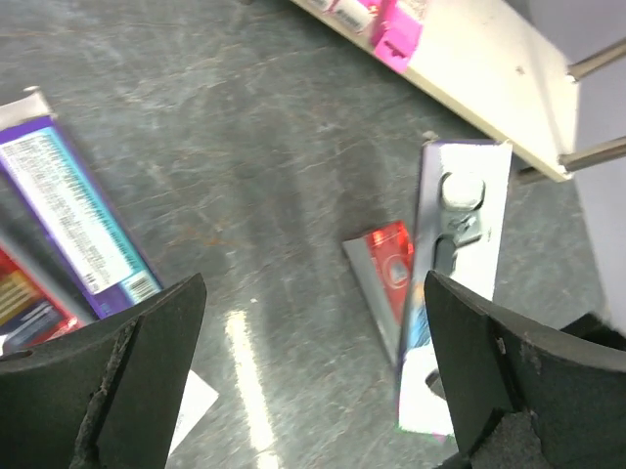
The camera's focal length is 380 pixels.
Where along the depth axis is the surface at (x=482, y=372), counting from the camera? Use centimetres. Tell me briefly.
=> Estimated at 9.7 centimeters.
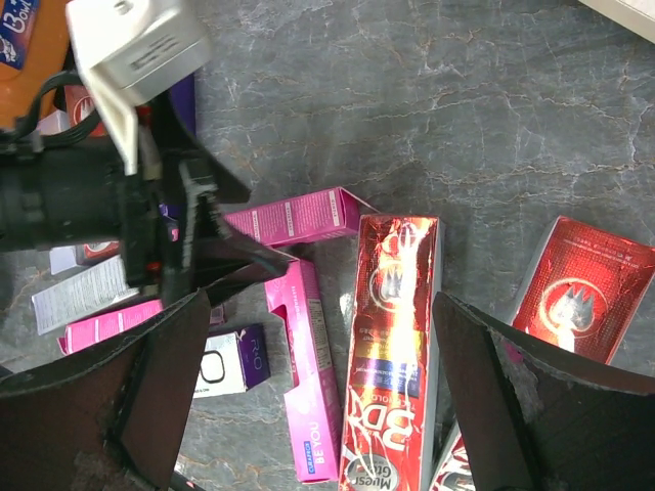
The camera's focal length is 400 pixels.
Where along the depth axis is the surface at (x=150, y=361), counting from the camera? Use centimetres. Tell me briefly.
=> Estimated at 9.9 centimeters.
